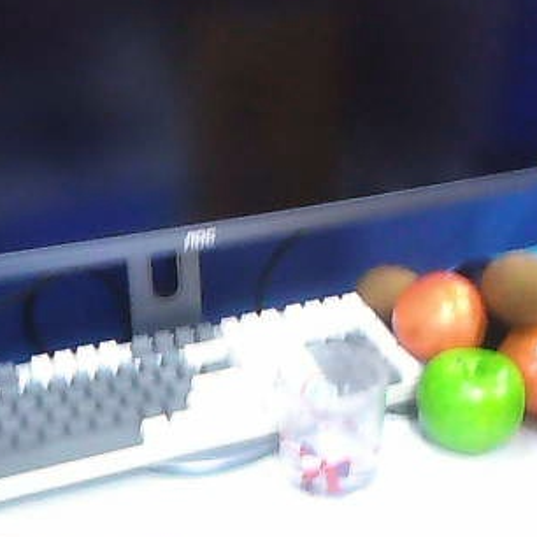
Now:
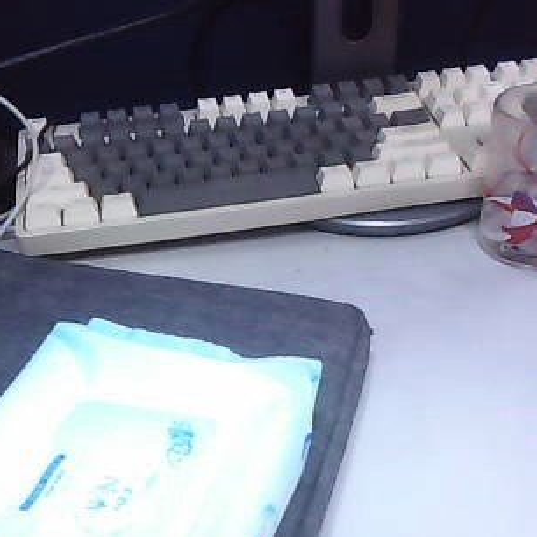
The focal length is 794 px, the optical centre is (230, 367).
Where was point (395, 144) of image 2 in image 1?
[205, 390]
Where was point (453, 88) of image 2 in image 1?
[251, 333]
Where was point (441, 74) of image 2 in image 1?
[241, 319]
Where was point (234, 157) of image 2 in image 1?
[66, 415]
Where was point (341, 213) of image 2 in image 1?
[161, 458]
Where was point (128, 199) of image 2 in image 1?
out of view
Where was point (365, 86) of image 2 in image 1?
[178, 335]
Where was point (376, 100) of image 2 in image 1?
[187, 350]
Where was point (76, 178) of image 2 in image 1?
out of view
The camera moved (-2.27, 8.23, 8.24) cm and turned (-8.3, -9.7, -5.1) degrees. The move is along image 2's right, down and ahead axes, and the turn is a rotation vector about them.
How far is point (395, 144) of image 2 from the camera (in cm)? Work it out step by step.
In image 1: (205, 390)
Lens distortion: small
Without the rotation = (205, 390) rotated by (8.3, 9.7, 5.1) degrees = (344, 278)
Disparity in y = 278 − 144 = 134 px
Pixels from centre = 278 − 367 = -89 px
Depth = (focal length × move down − pixels from centre × move ahead) / disparity = (794 × 8.23 − (-89) × 8.24) / 134 = (6534.62 − (-733.36)) / 134 = 7267.98 / 134 = 54.2 cm
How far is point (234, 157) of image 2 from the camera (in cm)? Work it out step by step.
In image 1: (66, 415)
Lens distortion: small
Without the rotation = (66, 415) rotated by (8.3, 9.7, 5.1) degrees = (204, 291)
Disparity in y = 291 − 157 = 134 px
Pixels from centre = 291 − 367 = -76 px
Depth = (focal length × move down − pixels from centre × move ahead) / disparity = (794 × 8.23 − (-76) × 8.24) / 134 = (6534.62 − (-626.24)) / 134 = 7160.86 / 134 = 53.4 cm
